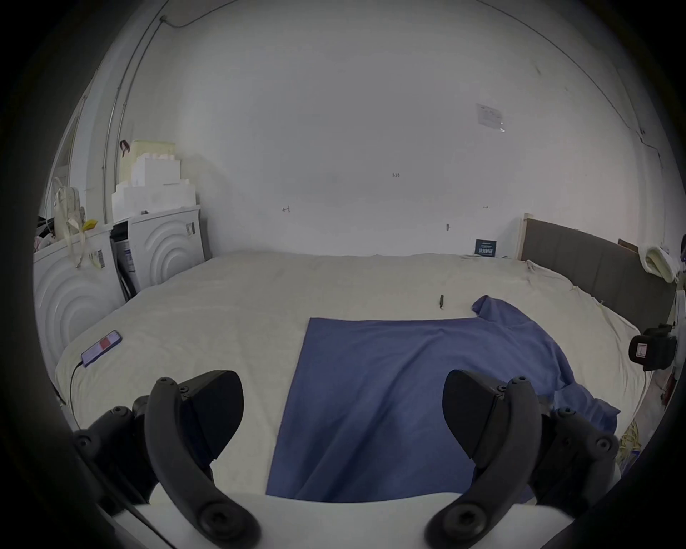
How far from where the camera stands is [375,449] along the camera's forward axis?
0.202 metres

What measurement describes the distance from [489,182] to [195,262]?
1935 mm

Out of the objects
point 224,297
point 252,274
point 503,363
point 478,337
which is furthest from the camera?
point 252,274

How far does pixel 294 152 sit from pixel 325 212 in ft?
1.345

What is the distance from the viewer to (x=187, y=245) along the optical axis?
0.983 metres

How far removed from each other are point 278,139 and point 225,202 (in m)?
0.541

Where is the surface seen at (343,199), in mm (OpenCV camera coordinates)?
(-1, -430, 1108)

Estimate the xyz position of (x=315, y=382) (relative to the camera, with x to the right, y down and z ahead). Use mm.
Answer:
(-49, 186, 317)

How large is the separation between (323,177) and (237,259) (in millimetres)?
666

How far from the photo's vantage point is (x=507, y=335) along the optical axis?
38.5cm

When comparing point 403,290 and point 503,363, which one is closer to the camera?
point 503,363

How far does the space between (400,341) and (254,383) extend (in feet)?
1.000

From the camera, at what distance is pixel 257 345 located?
15.71 inches

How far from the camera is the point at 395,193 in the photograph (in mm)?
1072

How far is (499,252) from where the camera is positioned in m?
1.121

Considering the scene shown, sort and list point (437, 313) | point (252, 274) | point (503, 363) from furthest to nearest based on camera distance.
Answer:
point (252, 274)
point (437, 313)
point (503, 363)

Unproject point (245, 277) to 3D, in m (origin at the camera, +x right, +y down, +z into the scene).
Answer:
(-0.394, 0.011, 0.758)

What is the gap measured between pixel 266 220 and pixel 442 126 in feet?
4.055

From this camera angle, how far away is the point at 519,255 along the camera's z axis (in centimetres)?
103.6

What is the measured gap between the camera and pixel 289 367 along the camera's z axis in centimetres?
34.8

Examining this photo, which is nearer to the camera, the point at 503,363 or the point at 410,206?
the point at 503,363

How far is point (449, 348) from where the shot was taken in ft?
1.242

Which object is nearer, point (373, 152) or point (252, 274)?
point (252, 274)
